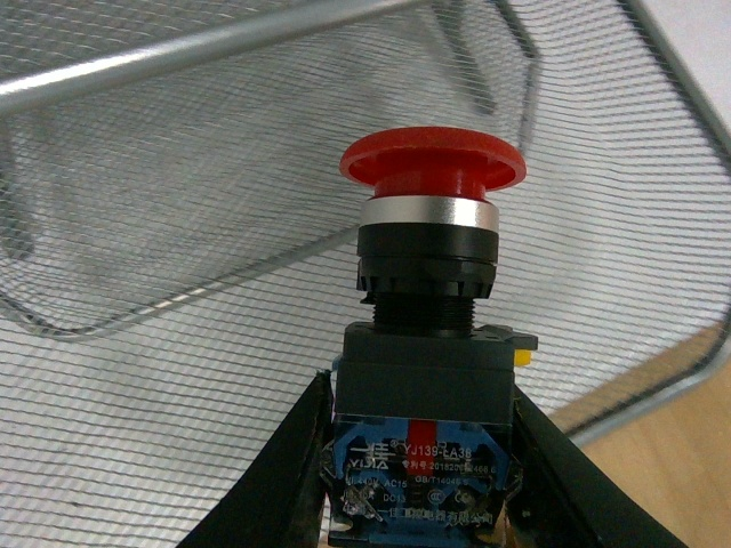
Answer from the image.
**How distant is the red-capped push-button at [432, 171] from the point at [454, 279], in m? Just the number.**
0.020

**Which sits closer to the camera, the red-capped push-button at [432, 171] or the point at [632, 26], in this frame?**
red-capped push-button at [432, 171]

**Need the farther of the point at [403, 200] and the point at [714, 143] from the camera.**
point at [714, 143]

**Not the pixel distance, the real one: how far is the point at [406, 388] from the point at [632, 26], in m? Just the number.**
0.149

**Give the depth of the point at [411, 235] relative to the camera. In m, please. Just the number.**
0.083

